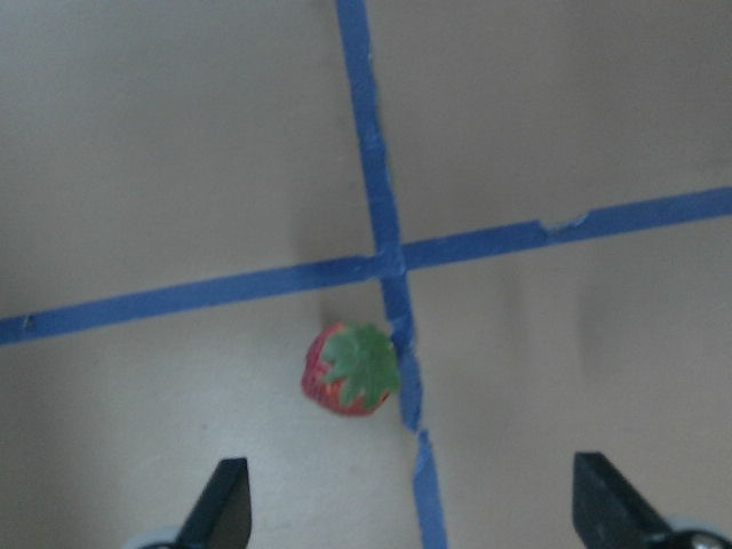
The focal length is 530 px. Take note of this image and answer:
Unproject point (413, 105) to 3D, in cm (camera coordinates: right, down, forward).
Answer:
(1.6, -5.9, 18.3)

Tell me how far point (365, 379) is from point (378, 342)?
0.042 ft

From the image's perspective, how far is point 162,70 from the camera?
0.185 m

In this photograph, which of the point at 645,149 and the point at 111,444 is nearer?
the point at 645,149

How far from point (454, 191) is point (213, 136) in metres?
0.087

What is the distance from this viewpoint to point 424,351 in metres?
0.193

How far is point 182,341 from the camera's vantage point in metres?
0.196

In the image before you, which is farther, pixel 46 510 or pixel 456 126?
pixel 46 510

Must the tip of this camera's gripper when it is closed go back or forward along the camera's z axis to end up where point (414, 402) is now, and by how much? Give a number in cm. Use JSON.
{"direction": "forward", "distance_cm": 3.4}

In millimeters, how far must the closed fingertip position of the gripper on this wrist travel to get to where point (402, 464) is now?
39

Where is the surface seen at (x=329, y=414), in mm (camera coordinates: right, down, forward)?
(-14, 51, 197)

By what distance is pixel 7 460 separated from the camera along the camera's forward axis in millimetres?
205

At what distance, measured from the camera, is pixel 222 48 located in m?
0.184

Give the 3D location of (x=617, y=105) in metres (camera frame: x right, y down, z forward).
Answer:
(0.085, -0.058, 0.180)

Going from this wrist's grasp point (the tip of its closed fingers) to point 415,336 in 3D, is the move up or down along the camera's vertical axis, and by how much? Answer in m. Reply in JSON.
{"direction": "up", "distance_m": 0.036}

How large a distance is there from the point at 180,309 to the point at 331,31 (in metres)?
0.112

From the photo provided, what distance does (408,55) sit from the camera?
0.181 m

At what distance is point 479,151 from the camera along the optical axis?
18.4 centimetres

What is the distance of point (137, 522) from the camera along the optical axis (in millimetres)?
205

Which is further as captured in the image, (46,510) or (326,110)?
(46,510)

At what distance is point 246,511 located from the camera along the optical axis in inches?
5.63

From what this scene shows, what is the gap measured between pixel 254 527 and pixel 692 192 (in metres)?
0.201

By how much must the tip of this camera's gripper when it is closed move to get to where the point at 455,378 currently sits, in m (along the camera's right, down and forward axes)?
(0.020, -0.021, 0.033)

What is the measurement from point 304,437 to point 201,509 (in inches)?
3.22

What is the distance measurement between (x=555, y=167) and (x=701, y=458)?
119 millimetres
